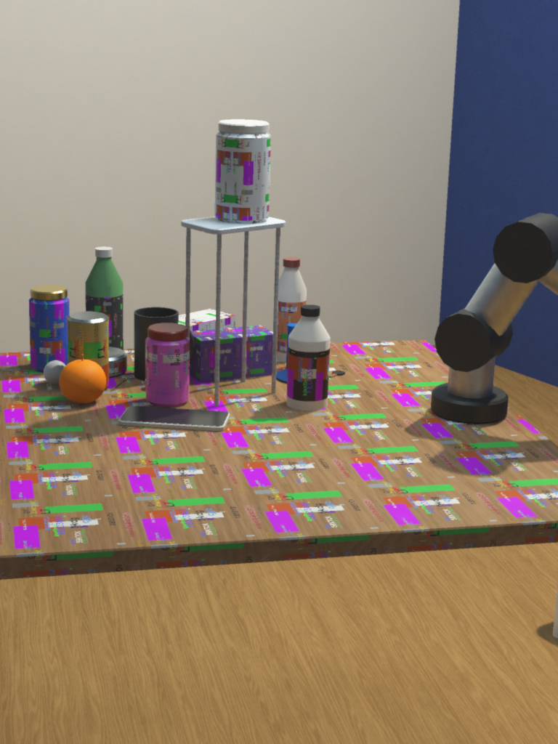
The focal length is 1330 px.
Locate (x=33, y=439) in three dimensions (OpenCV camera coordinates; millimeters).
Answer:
(-356, 98, 1921)

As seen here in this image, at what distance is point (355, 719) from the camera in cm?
286.9

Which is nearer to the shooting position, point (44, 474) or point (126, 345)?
point (44, 474)

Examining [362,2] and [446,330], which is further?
[362,2]

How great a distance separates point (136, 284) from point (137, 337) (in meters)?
2.833

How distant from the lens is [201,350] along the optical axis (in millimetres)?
2207

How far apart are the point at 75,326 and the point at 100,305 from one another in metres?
0.176

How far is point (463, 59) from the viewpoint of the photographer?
5.556m

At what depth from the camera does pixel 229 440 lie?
1.943 metres

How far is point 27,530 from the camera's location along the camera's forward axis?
1606mm

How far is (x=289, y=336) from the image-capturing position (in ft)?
6.841

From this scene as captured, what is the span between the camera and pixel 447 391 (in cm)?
209.3

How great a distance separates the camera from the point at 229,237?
5.191 meters

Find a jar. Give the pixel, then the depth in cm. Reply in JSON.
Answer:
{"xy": [48, 325], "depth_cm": 222.1}

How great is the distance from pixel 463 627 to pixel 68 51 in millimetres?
2504

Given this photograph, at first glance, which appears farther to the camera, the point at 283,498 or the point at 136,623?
the point at 136,623

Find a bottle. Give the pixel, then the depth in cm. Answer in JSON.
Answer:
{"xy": [308, 362], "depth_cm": 206.9}

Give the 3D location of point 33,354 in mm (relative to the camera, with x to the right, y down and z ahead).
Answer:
(-415, -29, 2245)

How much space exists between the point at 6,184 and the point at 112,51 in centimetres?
61.2
